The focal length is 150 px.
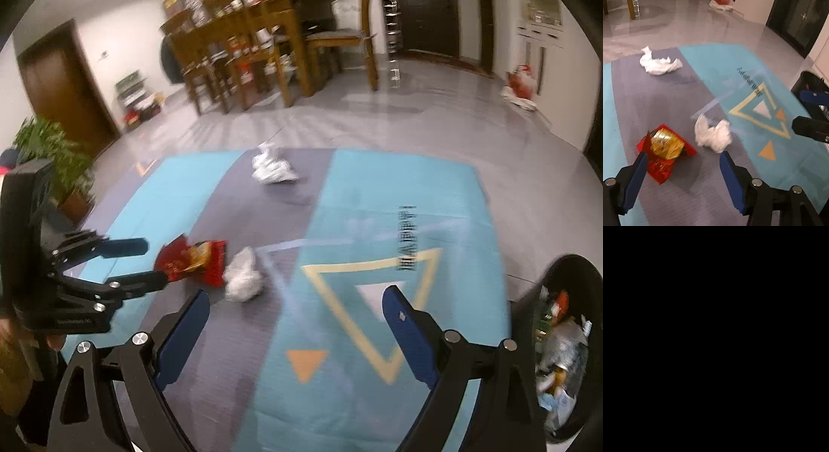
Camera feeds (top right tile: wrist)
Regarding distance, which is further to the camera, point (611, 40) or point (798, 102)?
point (611, 40)

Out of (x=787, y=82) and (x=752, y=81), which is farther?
(x=787, y=82)

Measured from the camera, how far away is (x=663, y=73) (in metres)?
0.25

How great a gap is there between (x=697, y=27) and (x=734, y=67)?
1.15 m

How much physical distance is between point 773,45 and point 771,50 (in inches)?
7.47

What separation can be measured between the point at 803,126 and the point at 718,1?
2698mm

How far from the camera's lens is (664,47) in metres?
0.86

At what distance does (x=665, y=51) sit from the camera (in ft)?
0.96

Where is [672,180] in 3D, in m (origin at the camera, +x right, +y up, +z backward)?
(-0.050, -0.082, -0.155)

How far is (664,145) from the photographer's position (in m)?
0.15

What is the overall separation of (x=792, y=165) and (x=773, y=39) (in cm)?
184.8

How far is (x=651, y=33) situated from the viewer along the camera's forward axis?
95.8cm

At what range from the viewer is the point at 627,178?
6.8 cm

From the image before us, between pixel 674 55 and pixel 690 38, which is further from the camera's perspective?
pixel 690 38

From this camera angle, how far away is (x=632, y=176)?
0.236 feet

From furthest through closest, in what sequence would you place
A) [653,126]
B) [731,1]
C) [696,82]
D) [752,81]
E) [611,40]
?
[731,1] → [611,40] → [752,81] → [696,82] → [653,126]

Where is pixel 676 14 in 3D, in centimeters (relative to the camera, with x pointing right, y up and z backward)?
(-39.1, 116.8, -138.1)

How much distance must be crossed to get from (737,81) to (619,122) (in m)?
0.23

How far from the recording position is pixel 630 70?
23.1 centimetres

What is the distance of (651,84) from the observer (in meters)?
0.23

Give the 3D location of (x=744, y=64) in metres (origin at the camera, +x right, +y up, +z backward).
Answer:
(0.077, 0.121, -0.347)

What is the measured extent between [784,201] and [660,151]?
129mm

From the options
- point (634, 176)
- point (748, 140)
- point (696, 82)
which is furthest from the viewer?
point (696, 82)
